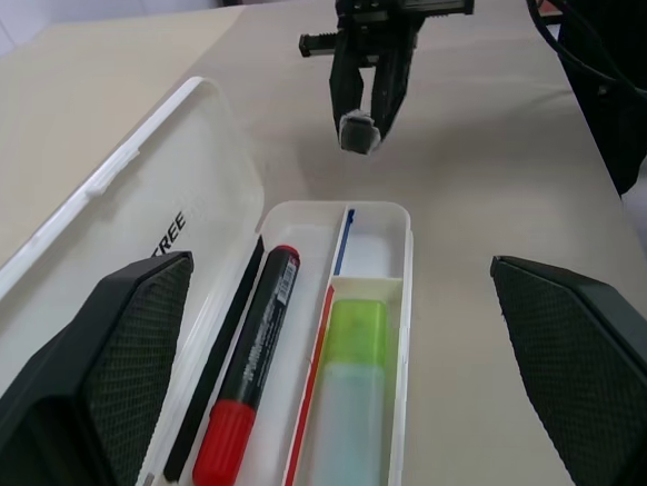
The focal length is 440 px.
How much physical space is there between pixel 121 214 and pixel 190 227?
41 millimetres

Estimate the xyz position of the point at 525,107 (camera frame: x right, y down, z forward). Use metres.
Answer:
(0.153, -0.103, 0.331)

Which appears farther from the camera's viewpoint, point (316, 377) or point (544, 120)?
point (544, 120)

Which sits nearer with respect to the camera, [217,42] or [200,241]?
[200,241]

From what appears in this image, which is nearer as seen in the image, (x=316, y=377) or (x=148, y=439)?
(x=148, y=439)

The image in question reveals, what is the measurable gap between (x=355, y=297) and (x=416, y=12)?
6.28 inches

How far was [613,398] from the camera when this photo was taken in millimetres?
64

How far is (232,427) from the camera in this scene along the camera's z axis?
0.167m

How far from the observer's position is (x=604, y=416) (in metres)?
0.066

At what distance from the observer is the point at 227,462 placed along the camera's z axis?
6.26 inches

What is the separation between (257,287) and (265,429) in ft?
0.222

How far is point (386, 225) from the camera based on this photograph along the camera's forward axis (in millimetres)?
249

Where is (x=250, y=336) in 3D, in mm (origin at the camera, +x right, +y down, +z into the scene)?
(-32, 42, 194)

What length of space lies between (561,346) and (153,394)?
7.2cm

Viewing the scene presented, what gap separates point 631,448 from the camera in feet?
0.199

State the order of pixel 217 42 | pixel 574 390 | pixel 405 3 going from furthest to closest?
pixel 217 42 → pixel 405 3 → pixel 574 390

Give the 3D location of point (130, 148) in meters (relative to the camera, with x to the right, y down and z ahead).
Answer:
(-0.063, -0.031, 0.141)

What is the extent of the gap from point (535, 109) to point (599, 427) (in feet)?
1.027

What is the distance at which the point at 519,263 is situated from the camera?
0.094 m

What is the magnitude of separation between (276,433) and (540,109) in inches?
11.64

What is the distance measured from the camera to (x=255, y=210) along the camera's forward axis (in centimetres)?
24.0

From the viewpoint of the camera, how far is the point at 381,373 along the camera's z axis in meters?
0.181

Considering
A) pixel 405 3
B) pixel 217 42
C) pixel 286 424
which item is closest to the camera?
pixel 286 424
